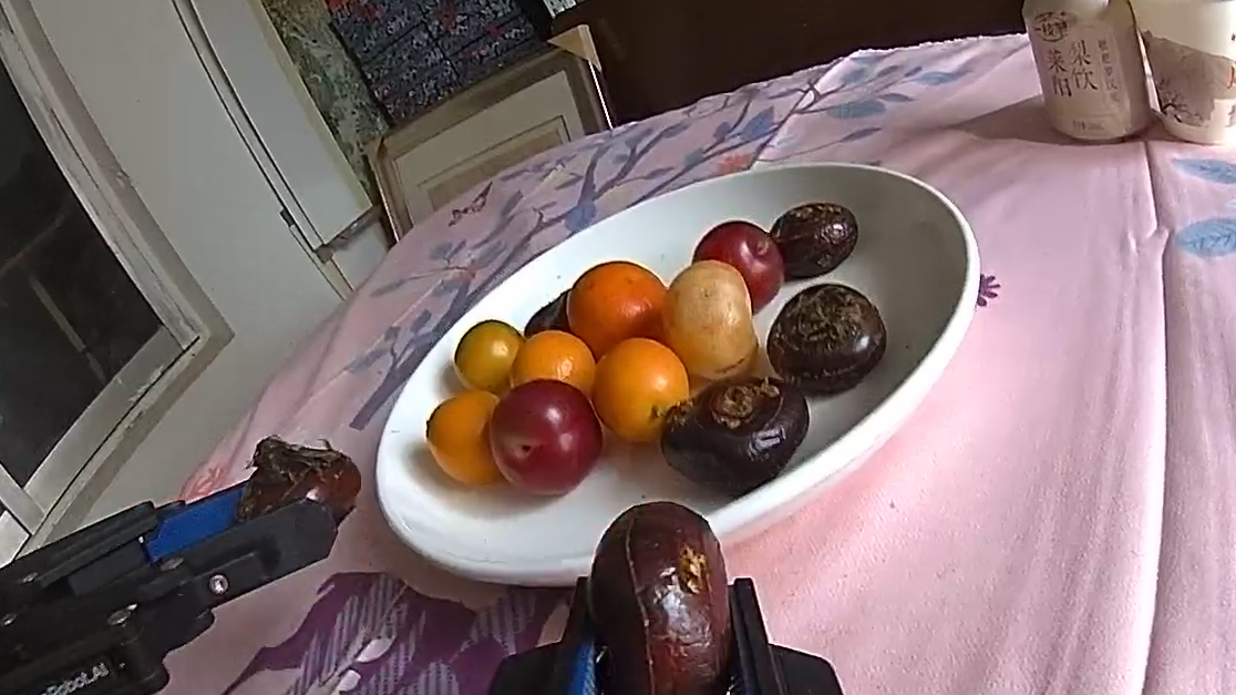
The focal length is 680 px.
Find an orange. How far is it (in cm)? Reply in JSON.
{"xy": [640, 379], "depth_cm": 22.8}
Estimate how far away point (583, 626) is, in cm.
10.5
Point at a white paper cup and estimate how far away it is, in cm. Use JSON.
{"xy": [1194, 74], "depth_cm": 22.2}
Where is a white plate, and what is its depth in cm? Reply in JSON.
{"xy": [912, 259], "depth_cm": 25.2}
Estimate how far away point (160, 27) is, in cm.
98.0
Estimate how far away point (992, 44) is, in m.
0.45
